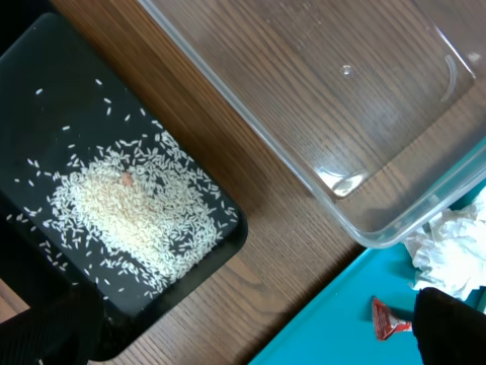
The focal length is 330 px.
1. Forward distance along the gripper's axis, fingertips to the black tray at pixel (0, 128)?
211 millimetres.
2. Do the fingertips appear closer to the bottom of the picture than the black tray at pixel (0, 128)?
Yes.
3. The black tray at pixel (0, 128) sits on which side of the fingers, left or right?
Left.
